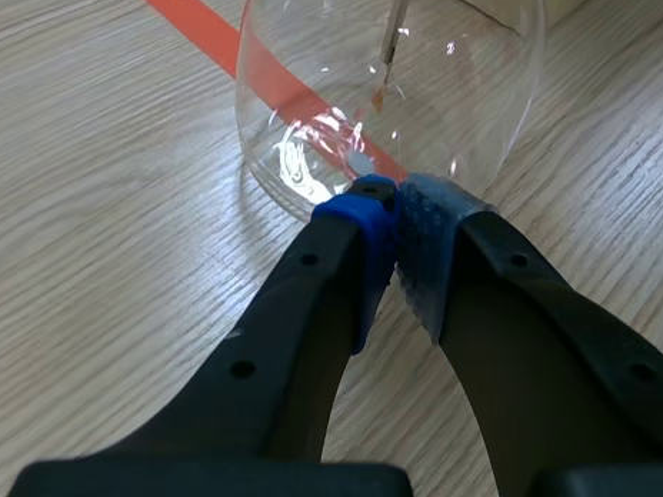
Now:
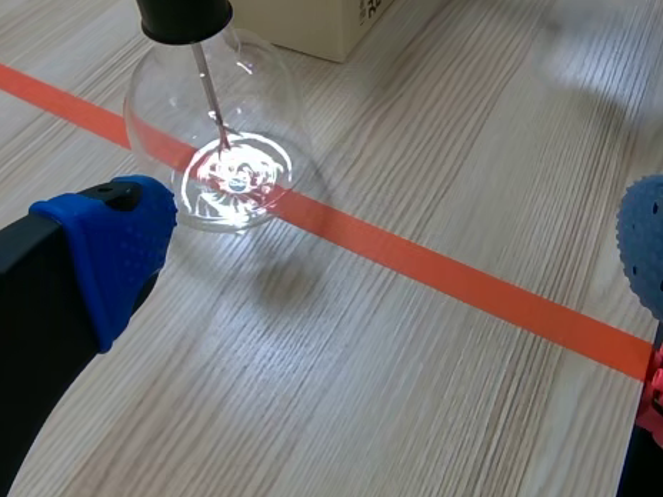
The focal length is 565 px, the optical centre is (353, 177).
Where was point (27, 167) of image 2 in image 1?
[59, 36]
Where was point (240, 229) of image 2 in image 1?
hidden
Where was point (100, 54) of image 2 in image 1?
out of view
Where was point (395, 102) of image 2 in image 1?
[606, 117]
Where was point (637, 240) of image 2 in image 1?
on the gripper
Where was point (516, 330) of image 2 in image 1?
out of view
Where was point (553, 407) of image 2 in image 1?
out of view
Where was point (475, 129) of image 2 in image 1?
out of view
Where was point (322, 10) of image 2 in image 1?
out of view
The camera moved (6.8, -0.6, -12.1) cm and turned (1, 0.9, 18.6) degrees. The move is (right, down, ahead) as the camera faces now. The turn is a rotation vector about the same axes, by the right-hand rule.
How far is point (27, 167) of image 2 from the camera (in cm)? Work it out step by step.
Match in image 1: (59, 36)
Lens distortion: small
Corrected for the turn = (59, 36) rotated by (-1, -0.9, -18.6) degrees = (20, 148)
Disparity in y = 148 - 167 = -19 px
Pixels from centre = 148 - 177 = -29 px
Depth = (focal length * move down - pixels from centre * move ahead) / disparity = (565 * (-0.6) - (-29) * (-12.1)) / (-19) = (-339 - 350.9) / (-19) = -689.9 / (-19) = 36.3 cm
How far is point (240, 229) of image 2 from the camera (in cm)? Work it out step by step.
Match in image 1: hidden, so can't triangulate
Depth: about 31.5 cm
